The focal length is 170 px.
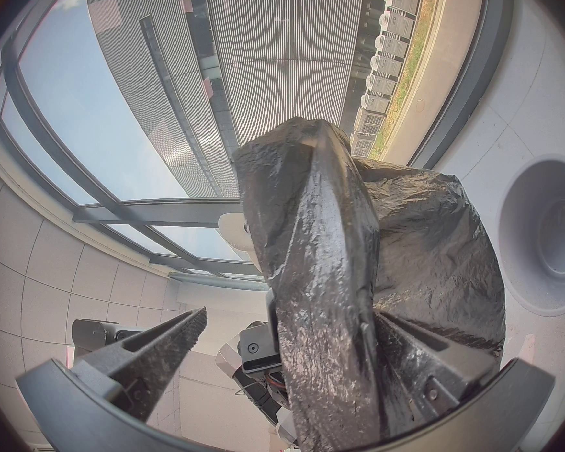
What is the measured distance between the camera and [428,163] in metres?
0.48

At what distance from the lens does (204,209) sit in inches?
28.90

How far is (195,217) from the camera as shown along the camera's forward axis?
0.72m

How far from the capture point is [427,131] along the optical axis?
441 mm

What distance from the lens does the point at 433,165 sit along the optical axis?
1.569ft

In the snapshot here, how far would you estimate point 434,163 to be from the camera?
46.9 centimetres

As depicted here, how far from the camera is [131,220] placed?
2.484 feet
